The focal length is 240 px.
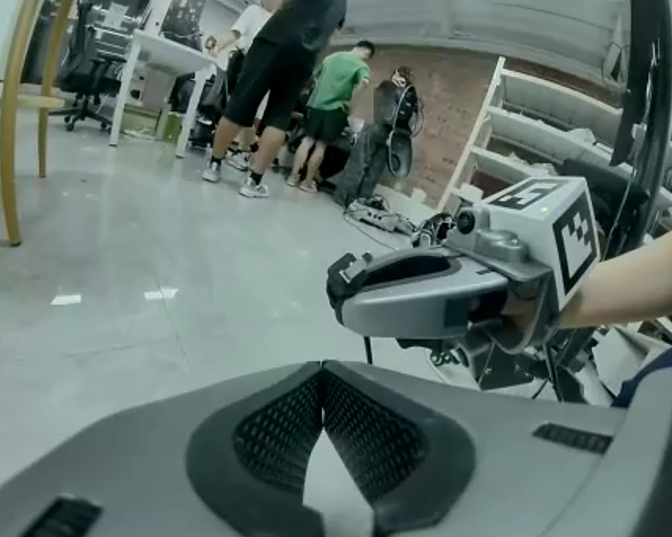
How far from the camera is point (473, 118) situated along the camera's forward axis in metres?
2.35

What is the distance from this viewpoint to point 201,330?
36.0 cm

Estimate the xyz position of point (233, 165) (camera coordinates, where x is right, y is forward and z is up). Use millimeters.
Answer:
(-951, 1955, 954)

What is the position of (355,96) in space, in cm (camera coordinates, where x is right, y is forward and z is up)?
(21.3, 192.5, 162.4)

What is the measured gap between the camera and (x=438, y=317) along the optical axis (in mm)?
132

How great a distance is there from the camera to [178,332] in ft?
1.09

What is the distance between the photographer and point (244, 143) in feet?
6.19

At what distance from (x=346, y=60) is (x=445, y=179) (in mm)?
1763

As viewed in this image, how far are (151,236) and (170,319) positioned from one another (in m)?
0.31

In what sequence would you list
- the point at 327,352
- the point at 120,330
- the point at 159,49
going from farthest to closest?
the point at 159,49, the point at 327,352, the point at 120,330

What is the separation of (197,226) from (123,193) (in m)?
0.33

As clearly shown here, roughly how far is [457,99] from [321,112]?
1862 millimetres

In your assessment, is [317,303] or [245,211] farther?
[245,211]

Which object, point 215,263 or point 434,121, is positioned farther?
point 434,121

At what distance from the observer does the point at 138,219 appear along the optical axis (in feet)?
1.78

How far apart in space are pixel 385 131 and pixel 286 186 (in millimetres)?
1069

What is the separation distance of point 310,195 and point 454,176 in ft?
4.50

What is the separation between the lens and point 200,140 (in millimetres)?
2196

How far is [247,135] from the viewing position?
1.85 metres

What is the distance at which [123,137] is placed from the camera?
4.548 ft

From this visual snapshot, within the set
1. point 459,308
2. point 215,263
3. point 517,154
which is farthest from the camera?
point 517,154

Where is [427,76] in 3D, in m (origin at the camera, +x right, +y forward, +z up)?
(1.314, 2.567, 2.588)

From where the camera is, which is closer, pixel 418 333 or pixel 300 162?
pixel 418 333
